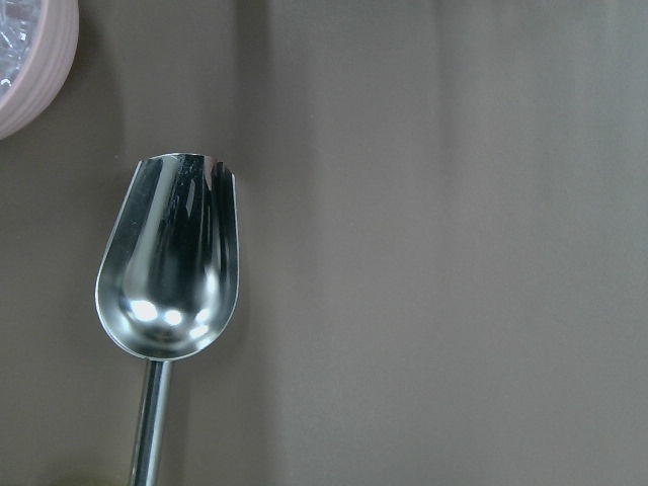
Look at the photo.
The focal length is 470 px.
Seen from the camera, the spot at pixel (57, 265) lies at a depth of 359 millimetres.
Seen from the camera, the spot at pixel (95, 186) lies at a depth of 354 millimetres.
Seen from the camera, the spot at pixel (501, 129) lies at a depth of 346 millimetres.
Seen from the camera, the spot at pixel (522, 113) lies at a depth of 345 millimetres.
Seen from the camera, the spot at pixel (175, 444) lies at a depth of 369 millimetres.
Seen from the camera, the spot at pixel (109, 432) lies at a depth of 369 millimetres.
